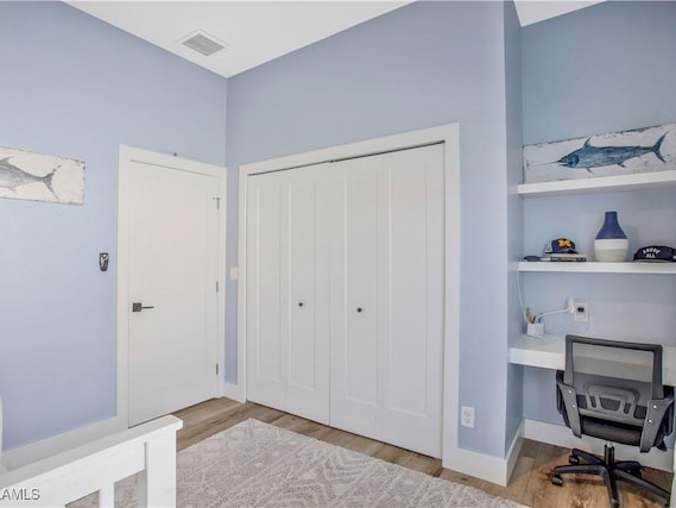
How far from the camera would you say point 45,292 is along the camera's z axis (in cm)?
246

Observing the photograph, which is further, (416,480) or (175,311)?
(175,311)

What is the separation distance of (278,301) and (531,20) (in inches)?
109

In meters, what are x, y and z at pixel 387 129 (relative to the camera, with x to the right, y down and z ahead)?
(0.34, -0.84, 2.62)

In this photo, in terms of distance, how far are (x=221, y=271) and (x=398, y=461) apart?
213cm

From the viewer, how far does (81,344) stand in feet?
8.60

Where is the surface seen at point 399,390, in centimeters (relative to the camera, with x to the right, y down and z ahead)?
(41, 90, 256)

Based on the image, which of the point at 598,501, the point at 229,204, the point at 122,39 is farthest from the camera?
the point at 229,204

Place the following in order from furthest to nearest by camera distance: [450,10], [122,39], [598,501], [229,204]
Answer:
[229,204] → [122,39] → [450,10] → [598,501]

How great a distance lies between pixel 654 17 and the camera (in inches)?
91.7

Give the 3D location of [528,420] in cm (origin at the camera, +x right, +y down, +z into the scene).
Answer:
(133, 116, 272)

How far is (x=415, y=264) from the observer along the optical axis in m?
2.50

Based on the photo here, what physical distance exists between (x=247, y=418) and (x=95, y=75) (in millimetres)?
2727

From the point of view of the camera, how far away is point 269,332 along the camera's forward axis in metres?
3.27

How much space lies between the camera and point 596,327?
250 centimetres

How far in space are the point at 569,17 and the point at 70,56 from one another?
332cm

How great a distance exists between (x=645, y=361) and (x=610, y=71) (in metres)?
1.79

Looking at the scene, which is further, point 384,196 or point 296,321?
point 296,321

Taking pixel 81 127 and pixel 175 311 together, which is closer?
pixel 81 127

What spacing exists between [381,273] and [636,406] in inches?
59.4

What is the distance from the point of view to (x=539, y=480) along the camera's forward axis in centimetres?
221

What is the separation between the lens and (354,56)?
9.14 feet

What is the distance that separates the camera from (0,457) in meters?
2.07
